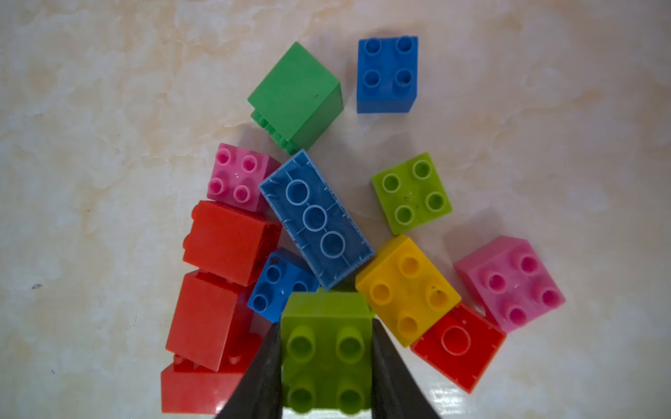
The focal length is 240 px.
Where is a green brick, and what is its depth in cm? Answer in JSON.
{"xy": [297, 94], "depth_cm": 12.0}
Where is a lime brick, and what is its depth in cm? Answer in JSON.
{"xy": [327, 348], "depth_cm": 8.1}
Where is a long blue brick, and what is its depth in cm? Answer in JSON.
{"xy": [315, 217], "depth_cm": 12.9}
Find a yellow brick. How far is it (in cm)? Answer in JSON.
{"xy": [408, 290], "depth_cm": 10.2}
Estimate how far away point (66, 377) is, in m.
0.167
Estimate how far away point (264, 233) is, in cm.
12.5
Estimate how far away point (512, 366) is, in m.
0.129
